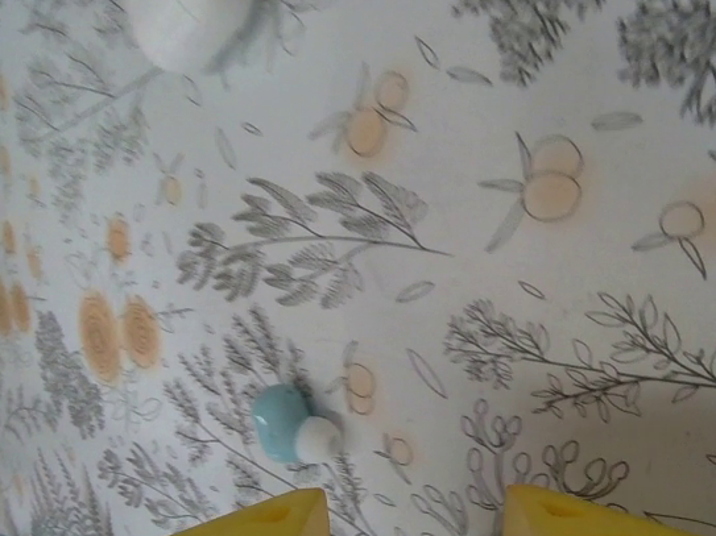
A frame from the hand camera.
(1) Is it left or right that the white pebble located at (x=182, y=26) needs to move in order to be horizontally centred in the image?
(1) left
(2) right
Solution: 2
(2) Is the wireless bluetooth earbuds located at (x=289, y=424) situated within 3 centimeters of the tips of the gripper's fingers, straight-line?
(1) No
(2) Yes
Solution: 1
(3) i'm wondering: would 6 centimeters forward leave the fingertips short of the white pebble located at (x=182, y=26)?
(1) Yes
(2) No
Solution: 1
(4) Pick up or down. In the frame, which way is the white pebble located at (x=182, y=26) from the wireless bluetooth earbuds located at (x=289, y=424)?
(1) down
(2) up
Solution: 2
